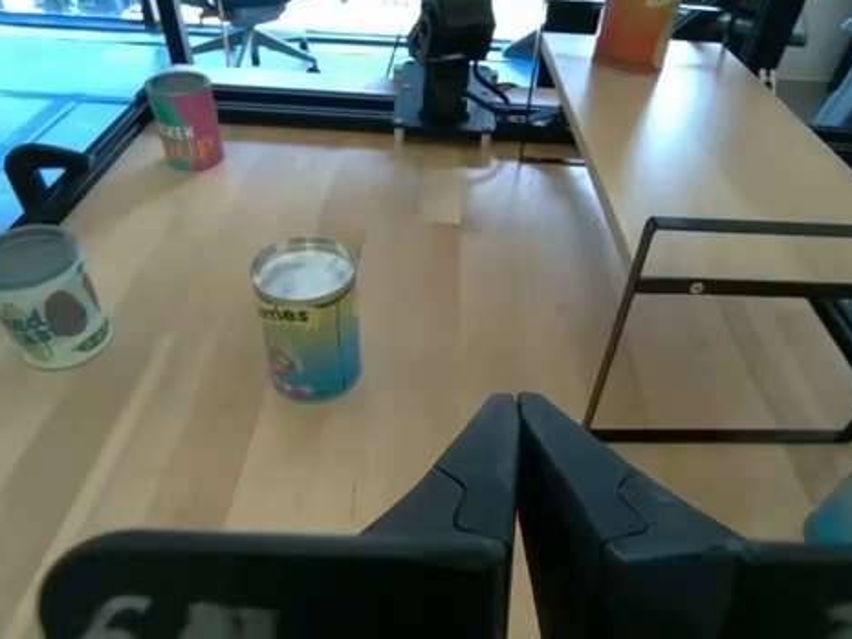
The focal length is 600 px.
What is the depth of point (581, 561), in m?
0.07
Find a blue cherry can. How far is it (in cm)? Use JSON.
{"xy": [303, 271], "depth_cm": 38.6}
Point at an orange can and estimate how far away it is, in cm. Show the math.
Pixel: (645, 6)
Edge pixels: (603, 11), (672, 31)
Size in pixels = sqrt((672 - 603)^2 + (31 - 11)^2) = 72 px
Physical size: about 6.6 cm
Distance from the camera = focal length * physical size / size in pixels = 600 * 6.6 / 72 = 55.0 cm
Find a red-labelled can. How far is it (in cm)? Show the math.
Pixel: (182, 101)
Edge pixels: (175, 72), (195, 169)
Size in pixels = sqrt((195 - 175)^2 + (169 - 72)^2) = 99 px
Physical size: about 10.1 cm
Distance from the camera = focal length * physical size / size in pixels = 600 * 10.1 / 99 = 61.2 cm
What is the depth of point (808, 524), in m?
0.38
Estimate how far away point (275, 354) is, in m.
0.40
